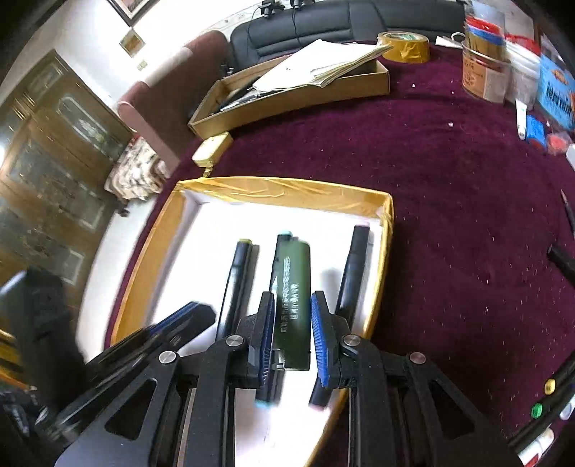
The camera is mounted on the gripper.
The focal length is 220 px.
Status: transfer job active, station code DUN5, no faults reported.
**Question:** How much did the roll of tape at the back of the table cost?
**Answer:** I can't tell its price.

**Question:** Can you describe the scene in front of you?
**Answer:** I'm looking down at a table with a dark maroon covering, where my black gripper is over a white tray holding long dark items. A cardboard box with papers, a roll of tape and some containers sit further back. Beyond the table there is dark seating and a tiled floor.

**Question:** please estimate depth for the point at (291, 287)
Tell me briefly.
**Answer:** About 5.1 inches.

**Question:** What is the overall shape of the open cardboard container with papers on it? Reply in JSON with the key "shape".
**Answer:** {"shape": "rectangular"}

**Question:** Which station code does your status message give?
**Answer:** DUN5

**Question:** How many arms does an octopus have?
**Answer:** Eight

